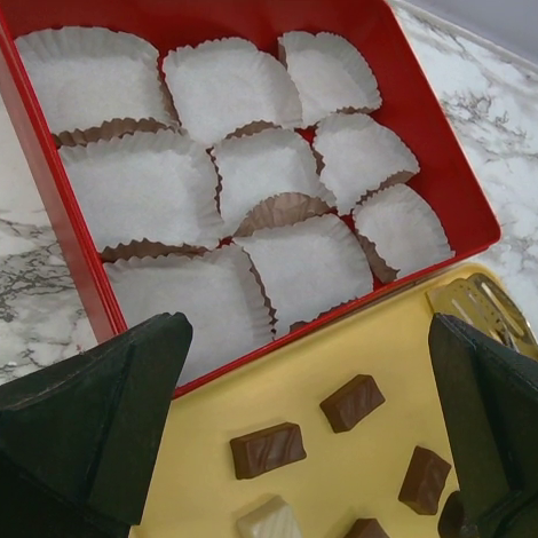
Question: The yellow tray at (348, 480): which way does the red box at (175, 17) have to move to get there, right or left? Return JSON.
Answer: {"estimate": "right"}

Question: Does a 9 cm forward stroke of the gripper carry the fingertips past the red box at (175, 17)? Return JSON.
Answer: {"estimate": false}

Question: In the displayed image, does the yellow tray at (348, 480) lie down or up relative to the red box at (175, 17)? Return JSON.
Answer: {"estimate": "down"}

